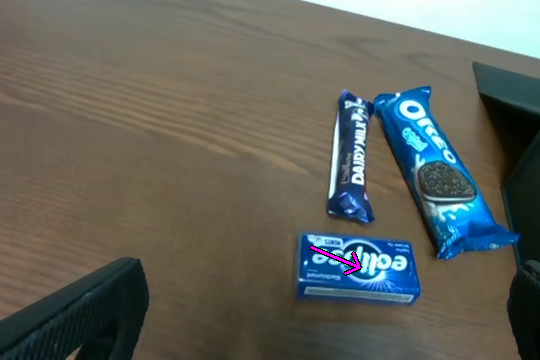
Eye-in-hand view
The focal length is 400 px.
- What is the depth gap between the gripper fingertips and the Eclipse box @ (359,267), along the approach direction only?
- 11.6 cm
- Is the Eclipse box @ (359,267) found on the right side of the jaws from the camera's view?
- yes
